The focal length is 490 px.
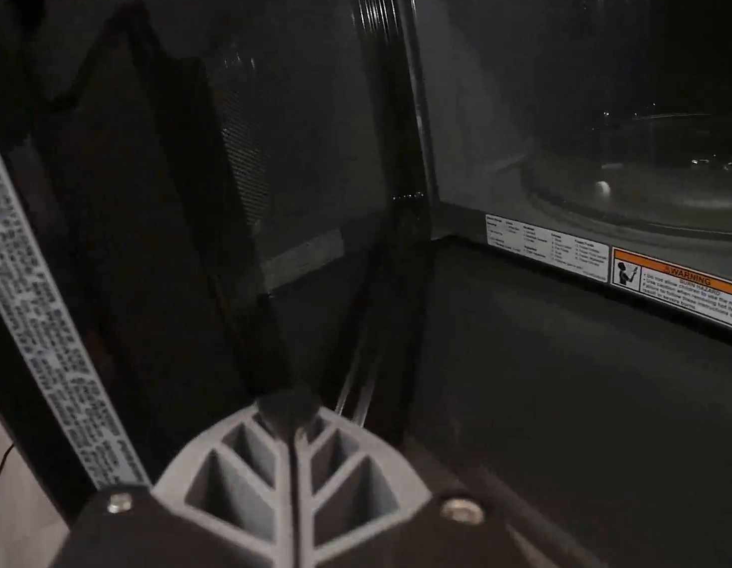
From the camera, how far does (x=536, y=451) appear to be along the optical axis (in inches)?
9.85

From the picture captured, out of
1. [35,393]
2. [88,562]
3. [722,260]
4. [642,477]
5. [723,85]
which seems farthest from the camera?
[723,85]

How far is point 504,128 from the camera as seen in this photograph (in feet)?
1.620

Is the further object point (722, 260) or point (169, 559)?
point (722, 260)

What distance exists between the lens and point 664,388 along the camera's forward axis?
271 mm

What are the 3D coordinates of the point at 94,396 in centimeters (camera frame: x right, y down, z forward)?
(-6.9, 2.9, 11.5)

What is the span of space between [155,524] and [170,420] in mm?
62

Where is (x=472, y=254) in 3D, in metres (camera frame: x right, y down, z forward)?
(0.099, -0.027, 0.460)

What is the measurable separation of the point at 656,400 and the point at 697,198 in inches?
6.76

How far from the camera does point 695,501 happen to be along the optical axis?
8.10 inches

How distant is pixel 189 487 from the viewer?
0.266 feet

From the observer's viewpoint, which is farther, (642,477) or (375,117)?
(375,117)

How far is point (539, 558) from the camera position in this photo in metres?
0.199

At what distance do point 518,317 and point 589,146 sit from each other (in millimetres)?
236

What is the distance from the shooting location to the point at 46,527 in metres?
1.281

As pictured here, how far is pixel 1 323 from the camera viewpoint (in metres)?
0.104

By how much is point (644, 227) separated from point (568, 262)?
60 mm

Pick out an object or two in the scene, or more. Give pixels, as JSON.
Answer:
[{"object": "glass turntable", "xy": [682, 193]}]
